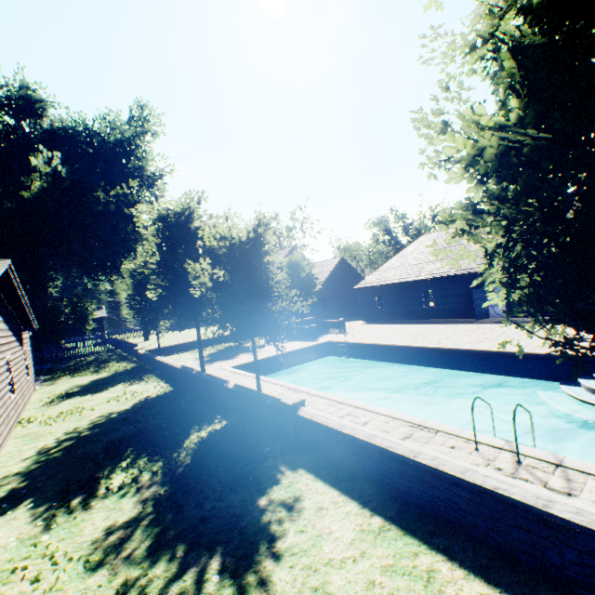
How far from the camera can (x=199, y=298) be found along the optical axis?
14.2 m

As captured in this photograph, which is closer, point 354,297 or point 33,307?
point 33,307

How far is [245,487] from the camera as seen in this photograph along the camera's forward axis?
5.48m

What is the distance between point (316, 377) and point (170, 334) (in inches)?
1362

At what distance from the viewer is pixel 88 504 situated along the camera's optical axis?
5.59 metres

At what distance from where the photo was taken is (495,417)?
10219 millimetres

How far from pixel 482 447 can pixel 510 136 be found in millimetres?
5518

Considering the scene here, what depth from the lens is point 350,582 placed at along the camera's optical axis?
3.45 m

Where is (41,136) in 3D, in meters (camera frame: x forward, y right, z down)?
(36.88, -31.75, -19.99)

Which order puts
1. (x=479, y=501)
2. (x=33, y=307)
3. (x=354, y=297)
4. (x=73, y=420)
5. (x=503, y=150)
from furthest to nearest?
(x=354, y=297) > (x=33, y=307) > (x=73, y=420) > (x=479, y=501) > (x=503, y=150)

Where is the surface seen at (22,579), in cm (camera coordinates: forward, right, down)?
(405, -374, 384)

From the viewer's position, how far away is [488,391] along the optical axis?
1277cm

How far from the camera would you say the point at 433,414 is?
11.5 meters

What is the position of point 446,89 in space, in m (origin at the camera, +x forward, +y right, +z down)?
(4.30, 2.16, -3.01)

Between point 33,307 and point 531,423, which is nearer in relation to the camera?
point 531,423

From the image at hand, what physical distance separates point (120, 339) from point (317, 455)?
31677 mm

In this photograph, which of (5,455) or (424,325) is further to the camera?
(424,325)

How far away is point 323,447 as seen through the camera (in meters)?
6.07

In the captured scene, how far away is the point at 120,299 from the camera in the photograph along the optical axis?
74750 mm

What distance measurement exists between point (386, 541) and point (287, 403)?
130 inches

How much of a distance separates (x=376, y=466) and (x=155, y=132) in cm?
5465

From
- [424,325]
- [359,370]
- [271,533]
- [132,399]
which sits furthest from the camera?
[424,325]

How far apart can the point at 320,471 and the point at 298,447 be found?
109cm
